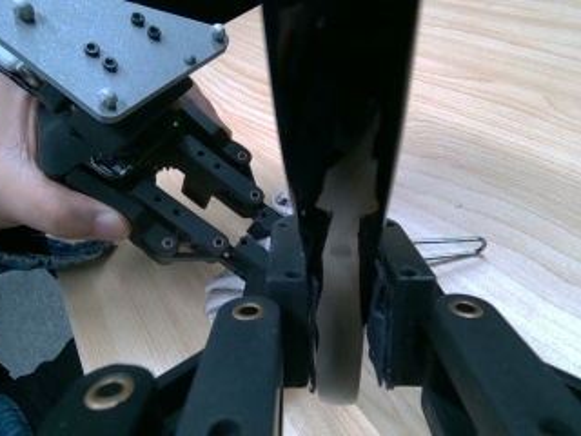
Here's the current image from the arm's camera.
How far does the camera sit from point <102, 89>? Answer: 12.4 cm.
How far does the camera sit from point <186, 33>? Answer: 14.0 cm.
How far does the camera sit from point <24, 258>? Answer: 25.3 cm.
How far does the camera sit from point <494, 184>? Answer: 24.0 cm.
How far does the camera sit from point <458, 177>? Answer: 25.2 cm.
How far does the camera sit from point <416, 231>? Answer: 23.3 cm.
